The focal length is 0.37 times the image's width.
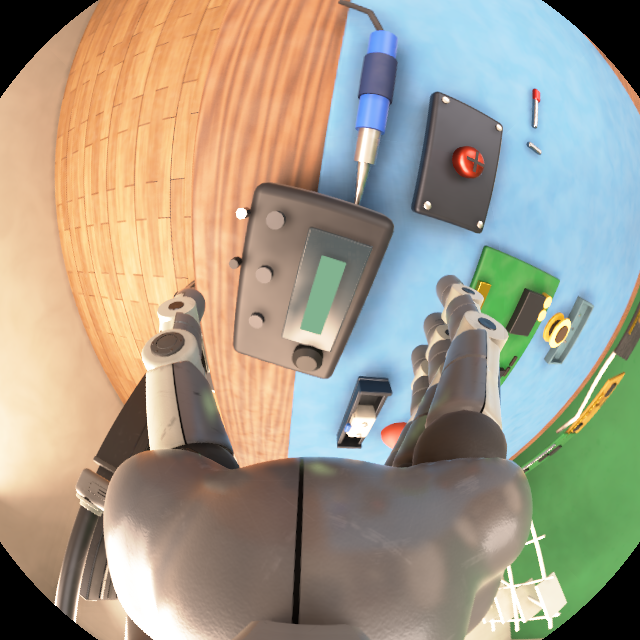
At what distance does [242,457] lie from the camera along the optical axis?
1.787 ft

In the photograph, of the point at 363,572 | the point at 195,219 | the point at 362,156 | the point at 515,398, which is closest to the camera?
the point at 363,572

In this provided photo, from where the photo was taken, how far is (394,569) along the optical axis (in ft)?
0.047

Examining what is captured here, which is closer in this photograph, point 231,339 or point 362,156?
point 362,156

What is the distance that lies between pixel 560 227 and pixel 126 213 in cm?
157.8

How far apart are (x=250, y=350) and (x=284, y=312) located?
0.071m

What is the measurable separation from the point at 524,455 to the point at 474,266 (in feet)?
7.643

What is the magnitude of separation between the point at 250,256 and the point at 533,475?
8.273 ft

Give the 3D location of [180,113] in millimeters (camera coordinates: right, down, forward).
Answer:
(-616, -913, 615)

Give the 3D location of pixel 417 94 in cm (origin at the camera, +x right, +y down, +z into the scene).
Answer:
(10.1, -23.5, 14.8)

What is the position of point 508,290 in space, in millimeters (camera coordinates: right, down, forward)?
(266, -42, 255)

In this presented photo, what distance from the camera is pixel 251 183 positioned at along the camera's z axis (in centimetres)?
21.5

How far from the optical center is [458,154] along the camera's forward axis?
0.154 metres

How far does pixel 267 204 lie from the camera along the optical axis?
0.180 metres

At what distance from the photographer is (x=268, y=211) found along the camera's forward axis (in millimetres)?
184

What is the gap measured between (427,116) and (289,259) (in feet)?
0.675

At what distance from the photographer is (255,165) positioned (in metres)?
0.204

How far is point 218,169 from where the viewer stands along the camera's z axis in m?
0.204

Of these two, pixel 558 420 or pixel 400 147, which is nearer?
pixel 400 147

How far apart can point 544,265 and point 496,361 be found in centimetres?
34.7

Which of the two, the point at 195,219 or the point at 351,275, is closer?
the point at 351,275

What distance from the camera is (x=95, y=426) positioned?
1286 mm

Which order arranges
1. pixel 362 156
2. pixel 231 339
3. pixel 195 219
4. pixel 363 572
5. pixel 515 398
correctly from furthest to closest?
pixel 515 398, pixel 231 339, pixel 195 219, pixel 362 156, pixel 363 572
